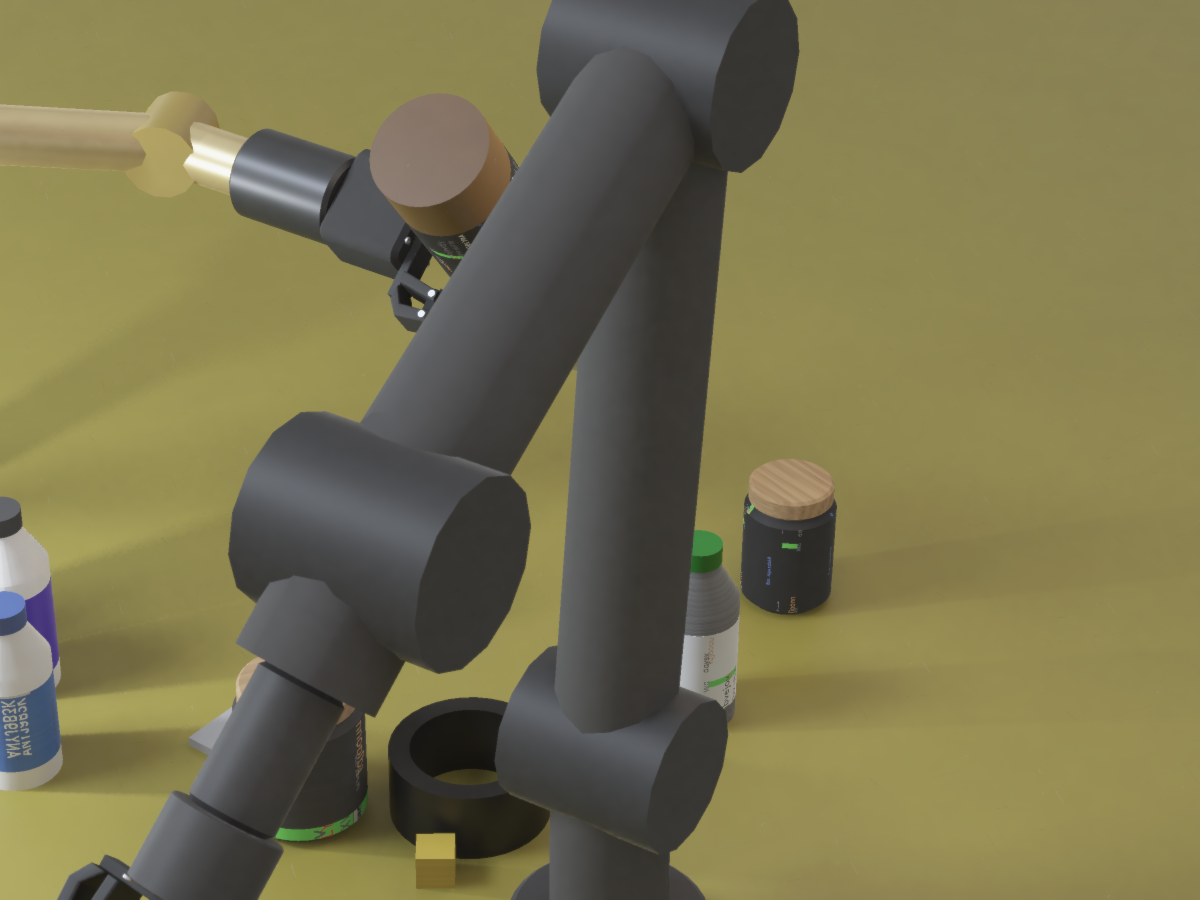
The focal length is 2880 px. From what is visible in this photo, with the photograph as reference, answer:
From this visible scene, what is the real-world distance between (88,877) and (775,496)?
78.4 cm

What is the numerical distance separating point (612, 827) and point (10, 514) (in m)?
0.497

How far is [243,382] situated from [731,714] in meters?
0.563

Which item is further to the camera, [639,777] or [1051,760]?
[1051,760]

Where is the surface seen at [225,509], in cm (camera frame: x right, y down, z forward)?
(-27.5, 4.4, 211.4)

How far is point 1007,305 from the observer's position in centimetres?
239.0

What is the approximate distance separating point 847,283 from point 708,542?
24.32 inches

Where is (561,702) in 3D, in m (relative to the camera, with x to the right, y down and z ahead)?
(-0.021, 0.140, 1.597)

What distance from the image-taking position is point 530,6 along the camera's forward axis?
2.895 m

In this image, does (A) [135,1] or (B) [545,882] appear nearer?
(B) [545,882]

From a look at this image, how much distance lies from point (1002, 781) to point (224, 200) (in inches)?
39.04

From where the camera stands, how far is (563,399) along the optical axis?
2253 millimetres

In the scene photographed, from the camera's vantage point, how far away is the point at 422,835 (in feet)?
5.802

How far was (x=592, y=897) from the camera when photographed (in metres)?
1.646

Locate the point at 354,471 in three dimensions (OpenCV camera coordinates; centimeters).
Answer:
(-10.6, 0.9, 124.3)

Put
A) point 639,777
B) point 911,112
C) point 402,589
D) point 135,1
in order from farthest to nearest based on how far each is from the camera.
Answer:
point 135,1 → point 911,112 → point 639,777 → point 402,589

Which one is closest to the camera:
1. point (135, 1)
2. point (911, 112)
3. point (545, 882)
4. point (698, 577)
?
point (545, 882)

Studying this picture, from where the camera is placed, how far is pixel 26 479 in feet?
7.036

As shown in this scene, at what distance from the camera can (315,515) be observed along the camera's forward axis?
4.065ft

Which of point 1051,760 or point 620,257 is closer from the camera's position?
point 620,257

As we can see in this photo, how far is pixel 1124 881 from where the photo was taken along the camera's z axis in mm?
1778

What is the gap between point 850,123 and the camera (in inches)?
105.43

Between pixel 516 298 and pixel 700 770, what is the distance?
409 millimetres
